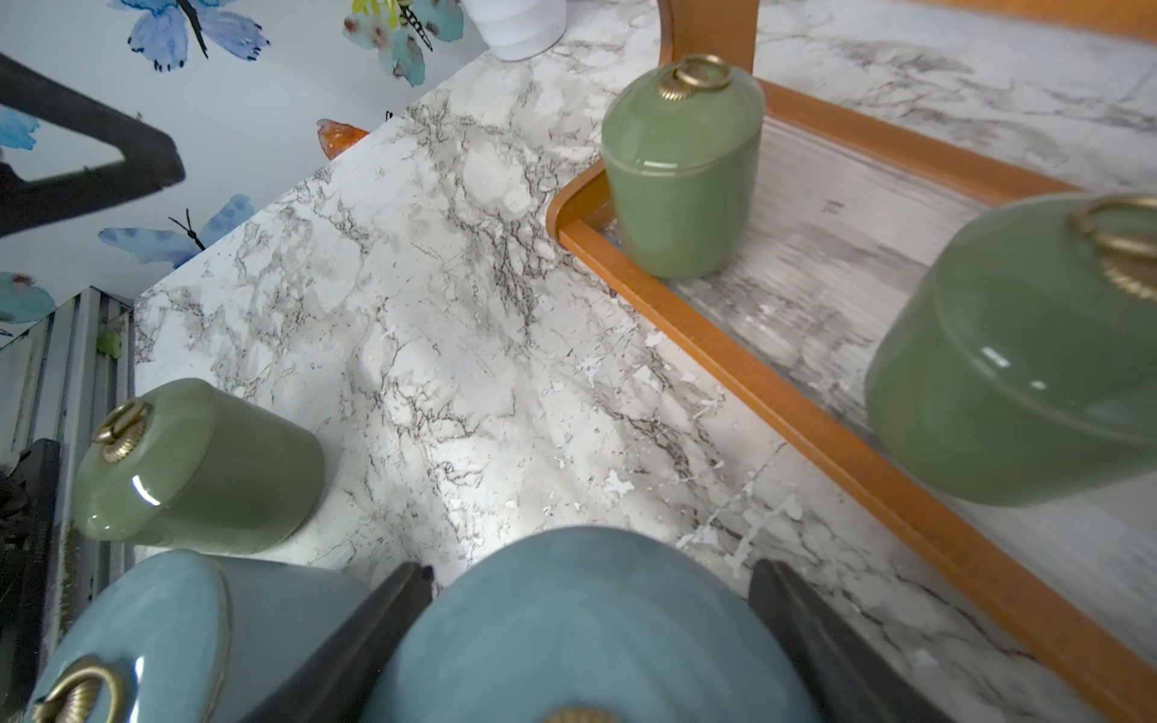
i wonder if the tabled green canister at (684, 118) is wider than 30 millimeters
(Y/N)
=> Y.
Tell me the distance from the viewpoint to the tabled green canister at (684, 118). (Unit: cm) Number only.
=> 17.1
